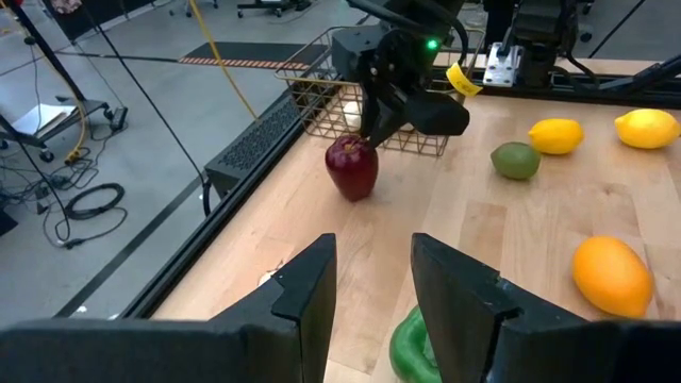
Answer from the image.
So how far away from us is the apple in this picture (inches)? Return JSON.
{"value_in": 17.4}
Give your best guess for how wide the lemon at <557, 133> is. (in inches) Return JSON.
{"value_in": 1.9}
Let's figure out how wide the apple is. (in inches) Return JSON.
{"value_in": 2.6}
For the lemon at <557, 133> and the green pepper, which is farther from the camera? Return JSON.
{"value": "lemon"}
